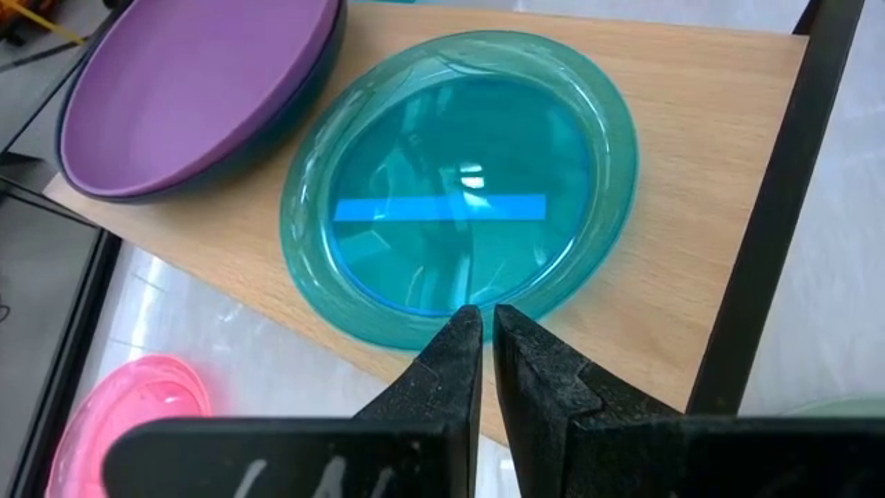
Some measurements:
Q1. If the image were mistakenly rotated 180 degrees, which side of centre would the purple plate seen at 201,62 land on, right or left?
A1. Right.

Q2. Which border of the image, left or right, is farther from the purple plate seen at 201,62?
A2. Right.

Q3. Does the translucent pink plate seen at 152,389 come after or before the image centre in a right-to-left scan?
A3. After.

